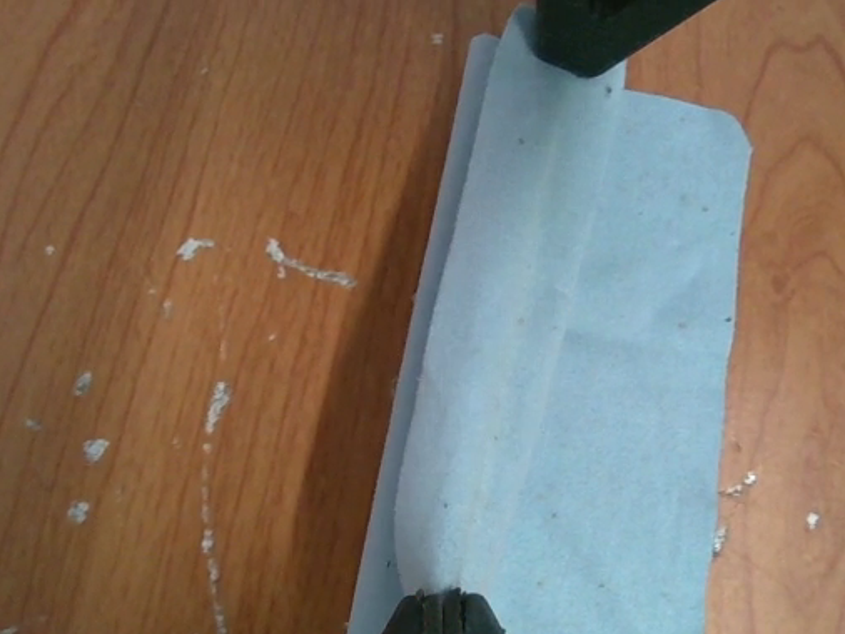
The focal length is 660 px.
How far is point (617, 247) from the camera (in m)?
0.14
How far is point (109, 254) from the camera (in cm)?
13.6
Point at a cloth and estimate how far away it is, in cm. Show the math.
Location: (622, 377)
Edge pixels: (412, 331), (725, 393)
Apparent size = sqrt((725 - 412)^2 + (393 - 331)^2) = 319 px
Real size: about 6.8 cm
Distance from the camera = focal length * real size / apparent size = 660 * 6.8 / 319 = 14.1 cm
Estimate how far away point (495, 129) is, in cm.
14.1
